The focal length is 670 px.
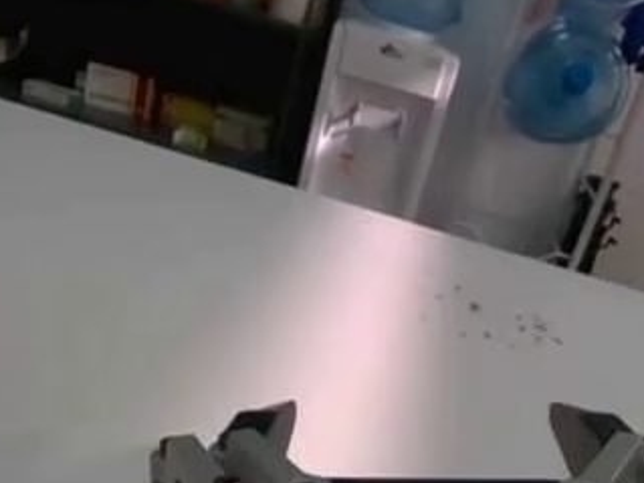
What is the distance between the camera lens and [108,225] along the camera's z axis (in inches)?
20.40

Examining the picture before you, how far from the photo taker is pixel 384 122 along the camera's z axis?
1.568 metres

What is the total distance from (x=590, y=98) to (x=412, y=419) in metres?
1.186

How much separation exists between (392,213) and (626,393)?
120.4 cm

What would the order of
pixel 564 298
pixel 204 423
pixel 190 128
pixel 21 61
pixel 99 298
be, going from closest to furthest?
pixel 204 423 < pixel 99 298 < pixel 564 298 < pixel 190 128 < pixel 21 61

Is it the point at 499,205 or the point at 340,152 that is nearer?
the point at 340,152

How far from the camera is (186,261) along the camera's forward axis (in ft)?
1.626

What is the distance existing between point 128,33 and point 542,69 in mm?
1149

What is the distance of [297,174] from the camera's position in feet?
5.920

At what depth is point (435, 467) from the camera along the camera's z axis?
347 mm

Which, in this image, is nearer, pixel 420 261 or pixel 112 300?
pixel 112 300

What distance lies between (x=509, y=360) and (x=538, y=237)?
5.026ft

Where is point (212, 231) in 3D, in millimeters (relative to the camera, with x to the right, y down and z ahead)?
(-86, -8, 550)

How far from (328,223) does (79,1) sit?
1602 mm

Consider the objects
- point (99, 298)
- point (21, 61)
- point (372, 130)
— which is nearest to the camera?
point (99, 298)

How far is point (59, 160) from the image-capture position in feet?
2.011

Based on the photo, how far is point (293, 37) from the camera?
72.63 inches

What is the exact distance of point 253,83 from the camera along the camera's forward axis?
1916mm

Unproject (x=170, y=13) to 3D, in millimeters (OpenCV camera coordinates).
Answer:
(-406, -620, 1895)

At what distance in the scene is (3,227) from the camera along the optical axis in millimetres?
480

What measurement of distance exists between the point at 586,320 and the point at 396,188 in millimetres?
1087

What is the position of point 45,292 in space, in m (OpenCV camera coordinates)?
(-0.165, 0.031, 0.420)
